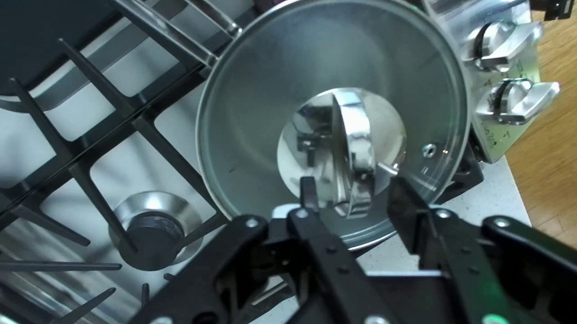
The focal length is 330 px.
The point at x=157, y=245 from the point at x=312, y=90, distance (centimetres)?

I'd say 29.3 cm.

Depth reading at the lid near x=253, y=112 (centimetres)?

Estimated at 20.1 cm.

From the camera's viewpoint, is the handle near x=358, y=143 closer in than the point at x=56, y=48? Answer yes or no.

yes

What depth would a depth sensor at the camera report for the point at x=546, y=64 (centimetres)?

The point at x=546, y=64 sits about 139.5 cm away.

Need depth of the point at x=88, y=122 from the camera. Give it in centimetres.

Around 35.8 cm.

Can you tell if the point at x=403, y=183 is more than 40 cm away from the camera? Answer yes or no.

no

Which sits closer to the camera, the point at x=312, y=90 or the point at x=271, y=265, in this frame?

The point at x=271, y=265 is closer.

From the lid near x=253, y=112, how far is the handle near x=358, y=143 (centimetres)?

approx 6.8 cm

